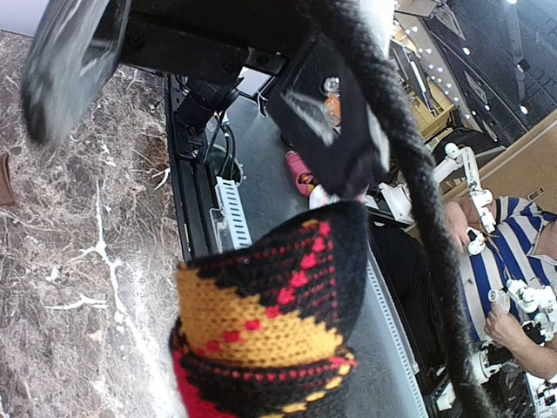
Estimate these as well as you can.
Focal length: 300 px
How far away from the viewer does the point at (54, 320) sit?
approximately 23.1 cm
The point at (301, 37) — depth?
approximately 10.7 cm
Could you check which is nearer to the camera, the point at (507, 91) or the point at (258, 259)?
the point at (258, 259)
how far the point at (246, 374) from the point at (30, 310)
approximately 29.4 cm
